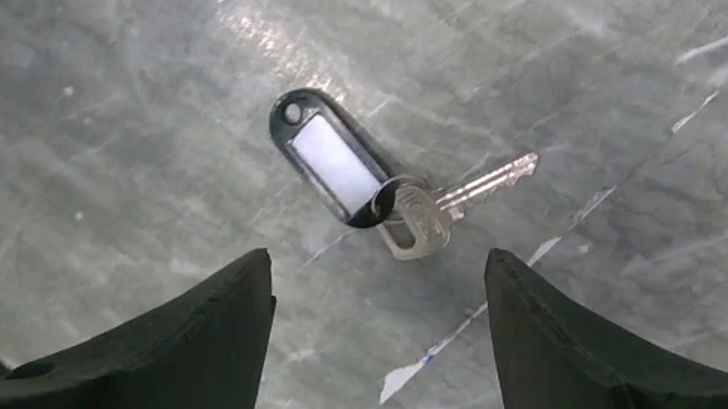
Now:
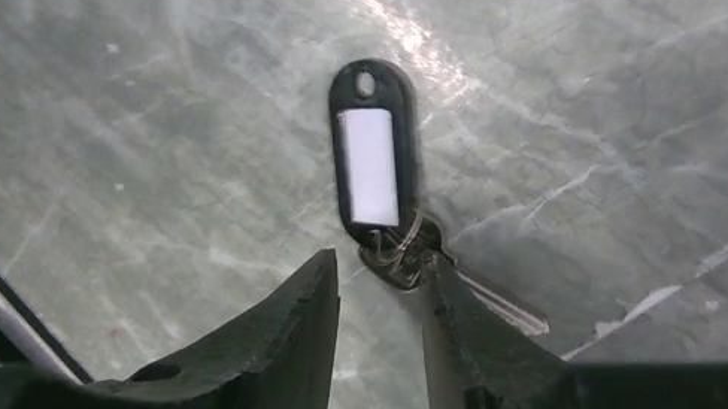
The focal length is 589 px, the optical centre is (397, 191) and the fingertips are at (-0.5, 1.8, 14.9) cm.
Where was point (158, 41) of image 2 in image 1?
[114, 82]
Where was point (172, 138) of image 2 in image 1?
[131, 166]
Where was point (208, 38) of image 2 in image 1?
[161, 76]
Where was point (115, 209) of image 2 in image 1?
[75, 237]
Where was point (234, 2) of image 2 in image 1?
[185, 45]
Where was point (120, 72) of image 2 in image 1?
[76, 112]
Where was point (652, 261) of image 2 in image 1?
[538, 221]
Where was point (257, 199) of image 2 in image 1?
[214, 211]
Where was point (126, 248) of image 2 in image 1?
[87, 272]
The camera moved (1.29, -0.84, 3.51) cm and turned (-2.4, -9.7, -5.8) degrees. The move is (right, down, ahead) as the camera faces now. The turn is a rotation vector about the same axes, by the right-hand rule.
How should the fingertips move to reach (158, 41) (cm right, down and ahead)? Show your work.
In image 1: (114, 82)
Lens distortion: small
Without the rotation = (114, 82) rotated by (2.4, 9.7, 5.8) degrees = (239, 42)
Shift in x = 239 - 158 = 81 px
Pixels from centre = 239 - 397 = -158 px
Depth = (focal length × move right - pixels from centre × move ahead) / shift = (589 × 1.29 - (-158) × 3.51) / 81 = (759.81 - (-554.58)) / 81 = 1314.39 / 81 = 16.2 cm
Right of the camera = (x - centre x) × depth / focal length = (158 - 397) × 16.2 / 589 = -6.6 cm
Down from the camera = (y - centre y) × depth / focal length = (41 - 191) × 16.2 / 589 = -4.1 cm
From the fingertips = (right, down, depth) - fingertips = (-6.6, -4.1, 16.2) - (-0.5, 1.8, 14.9) = (-6.1, -5.9, 1.3) cm
Between the fingers? no
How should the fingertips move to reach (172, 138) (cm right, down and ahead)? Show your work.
In image 1: (131, 166)
Lens distortion: small
Without the rotation = (131, 166) rotated by (2.4, 9.7, 5.8) degrees = (247, 123)
Shift in x = 247 - 172 = 75 px
Pixels from centre = 247 - 397 = -150 px
Depth = (focal length × move right - pixels from centre × move ahead) / shift = (589 × 1.29 - (-150) × 3.51) / 75 = (759.81 - (-526.5)) / 75 = 1286.31 / 75 = 17.2 cm
Right of the camera = (x - centre x) × depth / focal length = (172 - 397) × 17.2 / 589 = -6.6 cm
Down from the camera = (y - centre y) × depth / focal length = (138 - 191) × 17.2 / 589 = -1.5 cm
From the fingertips = (right, down, depth) - fingertips = (-6.6, -1.5, 17.2) - (-0.5, 1.8, 14.9) = (-6.1, -3.3, 2.3) cm
Between the fingers? no
